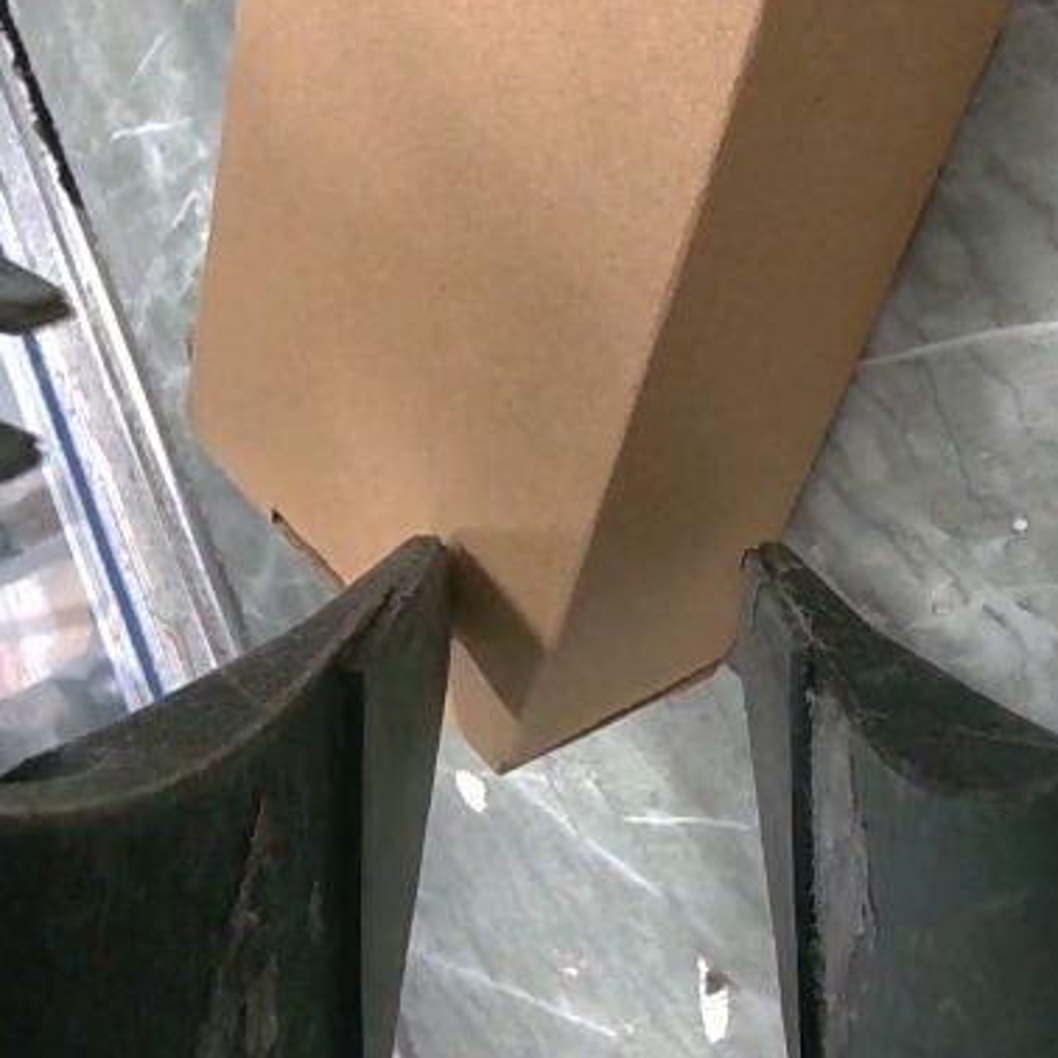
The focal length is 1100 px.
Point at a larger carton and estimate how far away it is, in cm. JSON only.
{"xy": [614, 43], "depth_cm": 11.3}
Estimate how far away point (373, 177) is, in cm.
14.5
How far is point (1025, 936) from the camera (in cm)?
4.8
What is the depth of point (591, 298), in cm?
12.2
